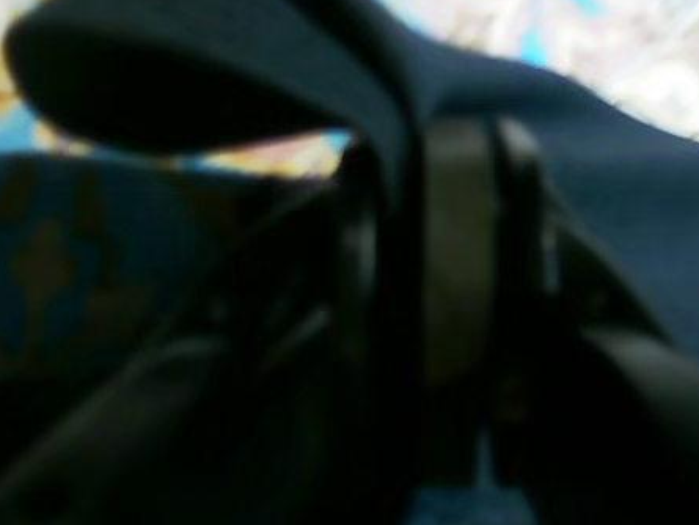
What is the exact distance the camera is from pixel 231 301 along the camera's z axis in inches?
3.60

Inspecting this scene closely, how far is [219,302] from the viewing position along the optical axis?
92mm

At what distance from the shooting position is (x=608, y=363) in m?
0.078

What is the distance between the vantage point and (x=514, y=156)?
0.106m

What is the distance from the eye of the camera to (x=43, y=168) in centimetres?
17.7

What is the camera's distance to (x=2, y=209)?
6.77 inches

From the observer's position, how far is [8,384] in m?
0.166
